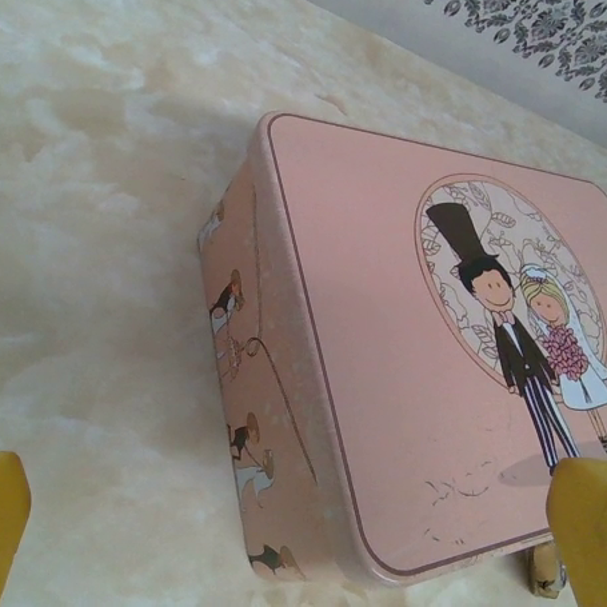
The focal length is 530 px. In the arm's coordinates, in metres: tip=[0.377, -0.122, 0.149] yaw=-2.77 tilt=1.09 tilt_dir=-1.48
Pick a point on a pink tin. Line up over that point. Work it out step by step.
Pink tin: at (442, 320)
Going straight down, the gripper lands at: (113, 551)
Error right in the picture: about 0.092 m
Error up in the picture: about 0.079 m
Picture right, in the arm's axes = (cos(yaw), sin(yaw)) = (cos(-2.77), sin(-2.77)) = (-0.932, -0.363)
Picture up, in the arm's axes = (-sin(yaw), cos(yaw)) = (0.363, -0.932)
Move = error right * picture right + error up * picture up = 0.092 * (-0.932, -0.363) + 0.079 * (0.363, -0.932) = (-0.057, -0.107) m
Goal = tip + move = (0.377, -0.122) + (-0.057, -0.107) = (0.320, -0.229) m
Length of the move = sqrt((-0.057)^2 + (-0.107)^2) = 0.121 m
Lined up before moving (within 0.02 m)? 0.121 >= 0.02, so no
